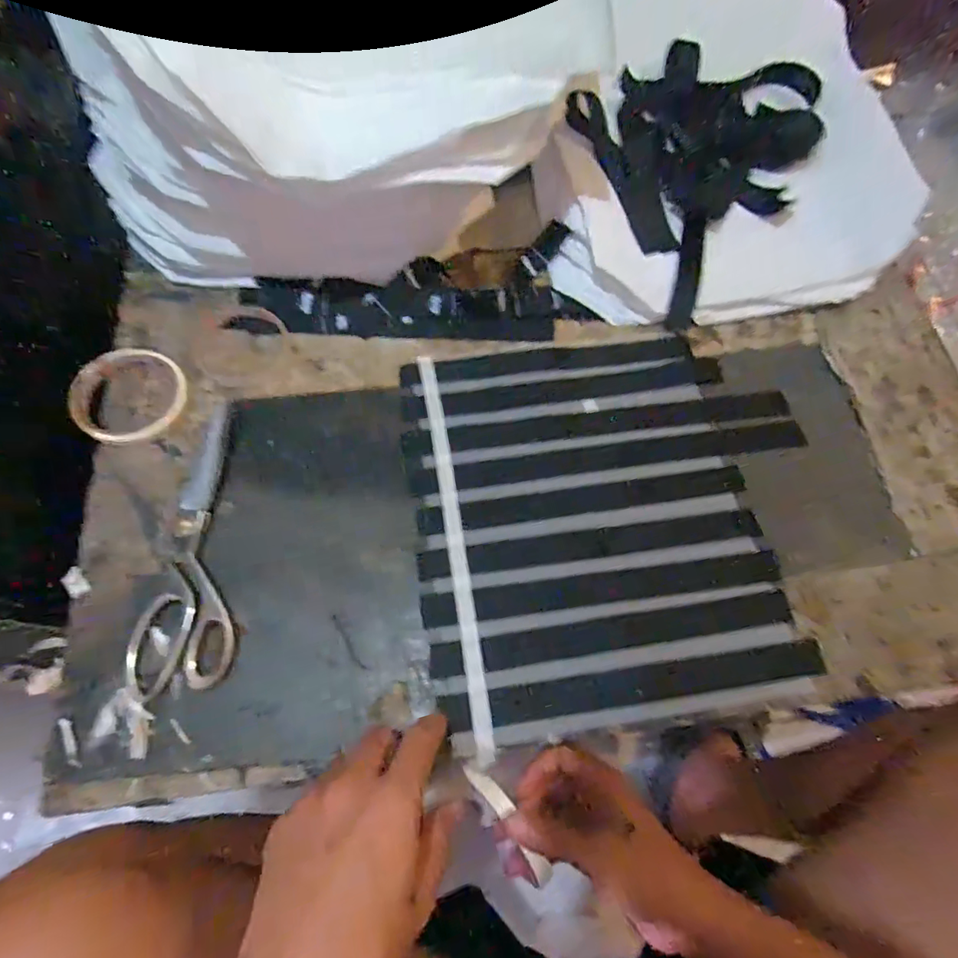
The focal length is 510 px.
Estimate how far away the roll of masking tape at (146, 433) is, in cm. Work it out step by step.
Opposite edges: (67, 396), (188, 396)
Real size across the line of sight ≈ 10.3 cm
Size in the image = 188 − 67 = 121 px
Depth = focal length × real size ÷ size in the image = 510 × 10.3 ÷ 121 = 43.4 cm
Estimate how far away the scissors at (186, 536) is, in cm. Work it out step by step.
Opposite edges: (233, 407), (131, 697)
Real size across the line of sight ≈ 23.9 cm
Size in the image = √((233 − 131)² + (697 − 407)²) = 307 px
Depth = focal length × real size ÷ size in the image = 510 × 23.9 ÷ 307 = 39.7 cm
